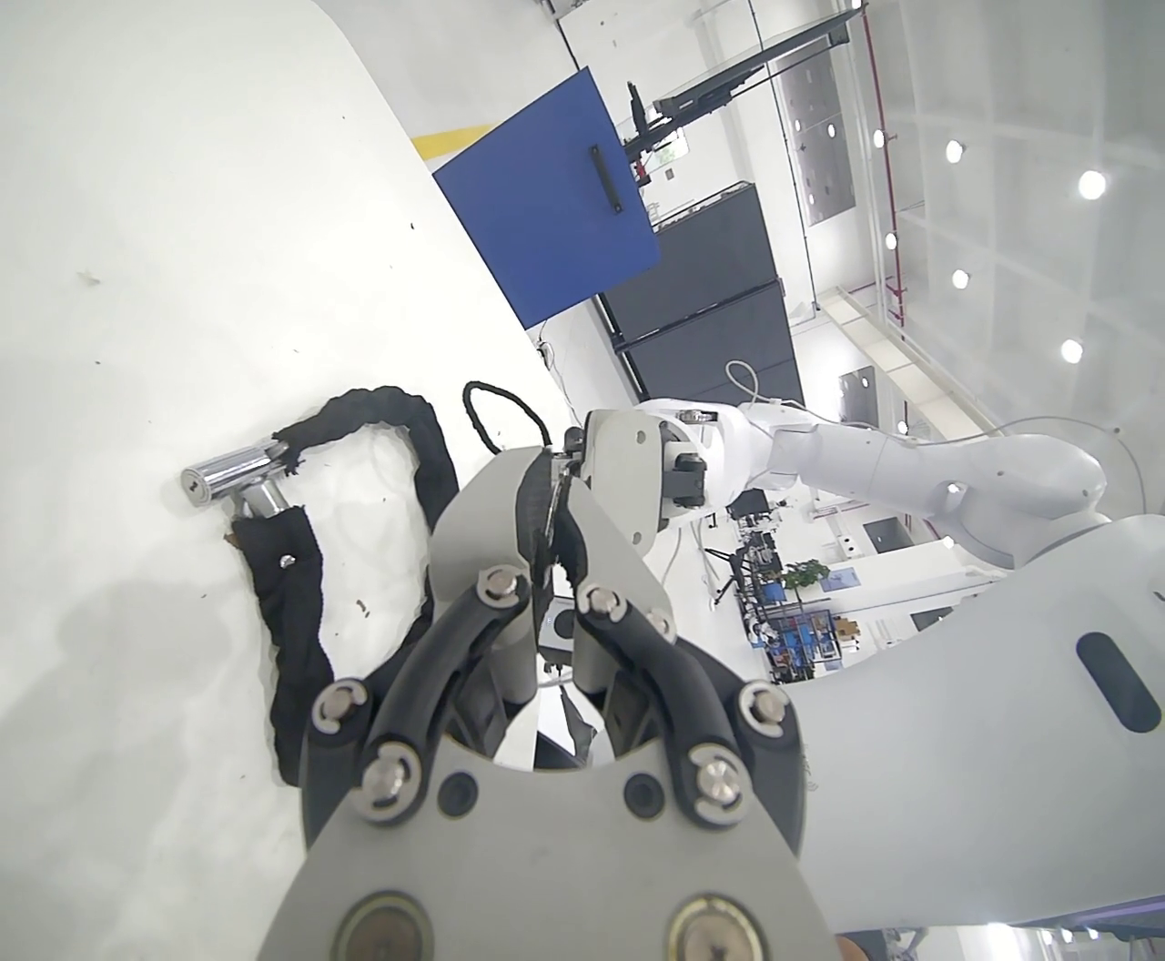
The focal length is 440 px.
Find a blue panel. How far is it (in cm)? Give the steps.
Location: (546, 200)
Opposite edges: (509, 119), (606, 289)
Size in pixels = √((606 − 509)² + (289 − 119)²) = 196 px
Actual size ≈ 41.0 cm
Depth = focal length × actual size ÷ size in pixels = 440 × 41.0 ÷ 196 = 92.0 cm
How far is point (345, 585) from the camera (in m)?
0.256
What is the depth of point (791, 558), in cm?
574.3
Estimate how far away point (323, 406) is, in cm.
25.8
